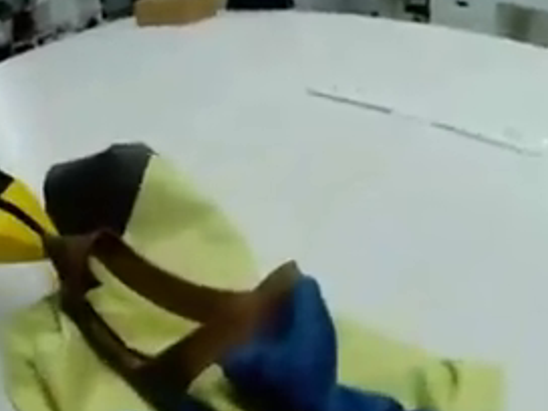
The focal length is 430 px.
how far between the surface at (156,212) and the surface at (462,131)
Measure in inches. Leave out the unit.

12.5

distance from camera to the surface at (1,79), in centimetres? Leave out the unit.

103.6

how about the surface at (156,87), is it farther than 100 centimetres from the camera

Nope

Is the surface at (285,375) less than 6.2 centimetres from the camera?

Nope

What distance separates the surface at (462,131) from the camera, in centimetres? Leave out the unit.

40.4

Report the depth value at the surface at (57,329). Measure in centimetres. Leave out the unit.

20.1

